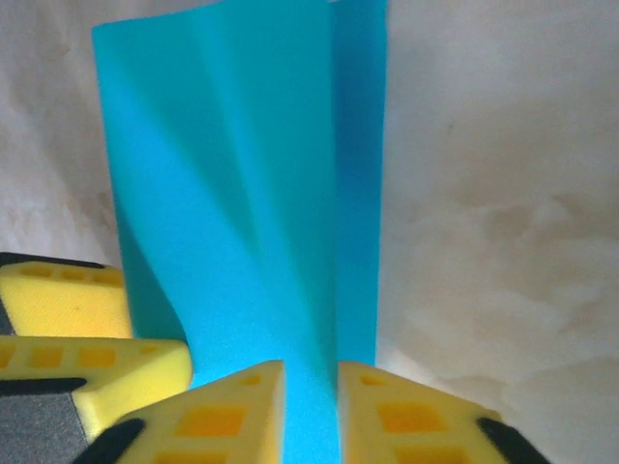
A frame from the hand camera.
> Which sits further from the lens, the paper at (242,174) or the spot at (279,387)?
the paper at (242,174)
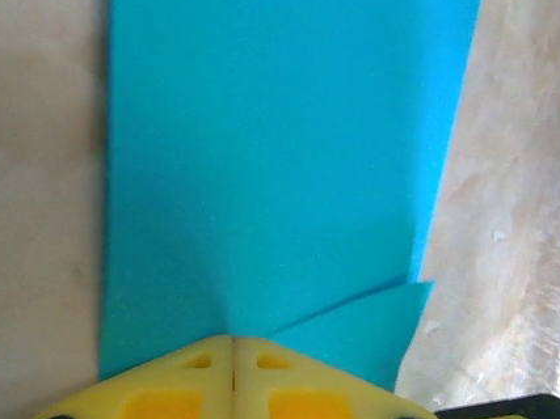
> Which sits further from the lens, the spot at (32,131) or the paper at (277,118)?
the paper at (277,118)
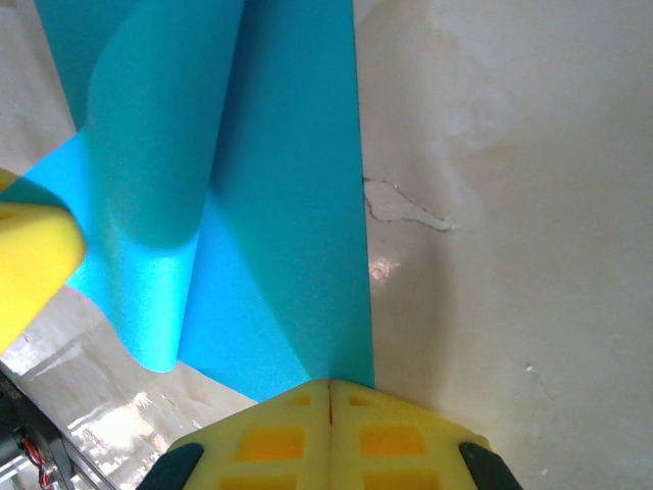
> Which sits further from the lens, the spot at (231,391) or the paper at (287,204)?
the spot at (231,391)
